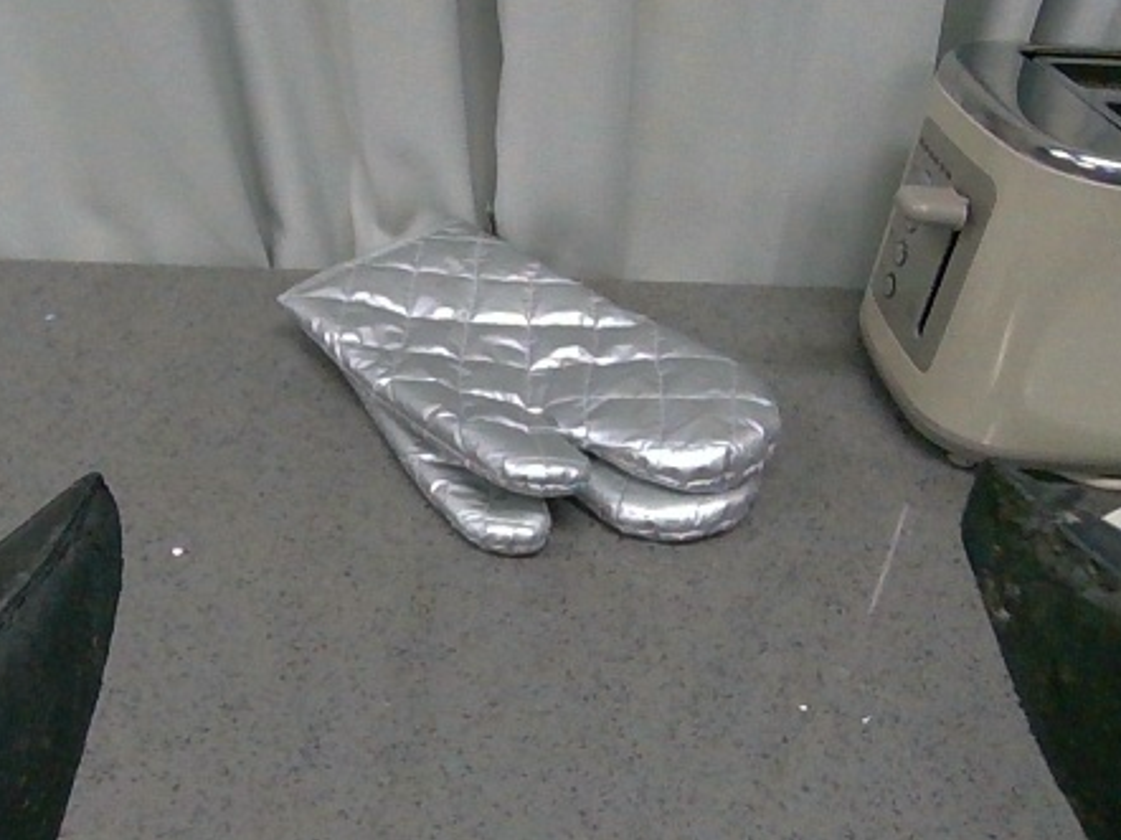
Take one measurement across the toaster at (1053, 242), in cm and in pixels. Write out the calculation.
Actual size ≈ 22.2 cm
Opposite edges: (1053, 49), (1053, 468)
Size in the image = 468 - 49 = 419 px
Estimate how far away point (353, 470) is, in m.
0.527
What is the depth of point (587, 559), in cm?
48.0
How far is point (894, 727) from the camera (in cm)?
40.5
